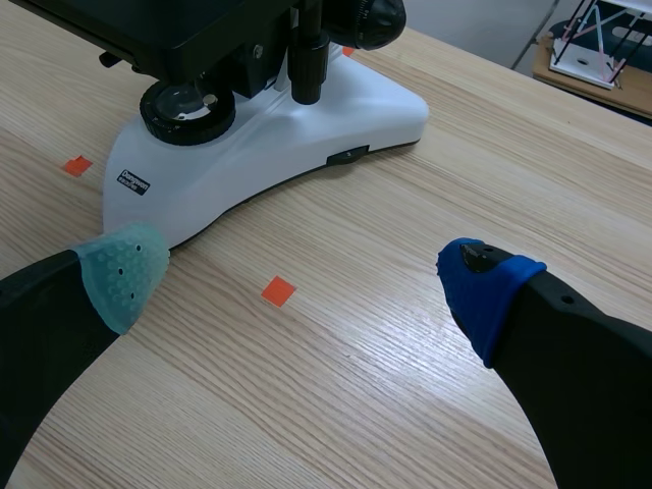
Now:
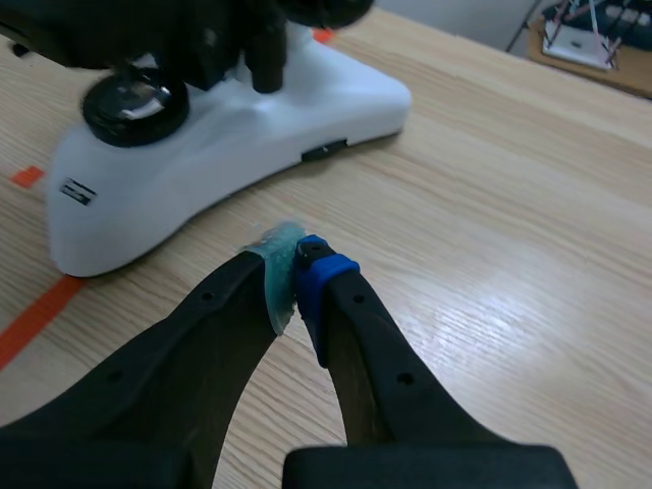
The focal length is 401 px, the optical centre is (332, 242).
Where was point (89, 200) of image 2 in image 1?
[144, 190]
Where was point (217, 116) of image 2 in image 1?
[258, 121]
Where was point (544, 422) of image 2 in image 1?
hidden
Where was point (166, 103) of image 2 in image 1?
[213, 107]
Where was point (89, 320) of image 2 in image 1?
hidden
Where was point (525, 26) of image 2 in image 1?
[533, 42]
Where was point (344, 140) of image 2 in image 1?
[367, 146]
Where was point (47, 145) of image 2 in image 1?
[94, 137]
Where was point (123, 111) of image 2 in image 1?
[180, 114]
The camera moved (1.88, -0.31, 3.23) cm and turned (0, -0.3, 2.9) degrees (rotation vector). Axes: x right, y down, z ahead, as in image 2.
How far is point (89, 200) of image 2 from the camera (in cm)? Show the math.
Match in image 1: (144, 190)
Lens distortion: small
Corrected for the turn = (144, 190) rotated by (0, 0.3, -2.9) degrees = (144, 200)
Disparity in x = 144 - 89 = 55 px
Pixels from centre = 144 - 332 = -188 px
Depth = (focal length * move right - pixels from centre * move ahead) / disparity = (401 * 1.88 - (-188) * 3.23) / 55 = (753.88 - (-607.24)) / 55 = 1361.12 / 55 = 24.7 cm
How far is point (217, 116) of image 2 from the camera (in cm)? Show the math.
Match in image 1: (258, 121)
Lens distortion: small
Corrected for the turn = (258, 121) rotated by (0, 0.3, -2.9) degrees = (254, 125)
Disparity in x = 254 - 217 = 37 px
Pixels from centre = 254 - 332 = -78 px
Depth = (focal length * move right - pixels from centre * move ahead) / disparity = (401 * 1.88 - (-78) * 3.23) / 37 = (753.88 - (-251.94)) / 37 = 1005.82 / 37 = 27.2 cm
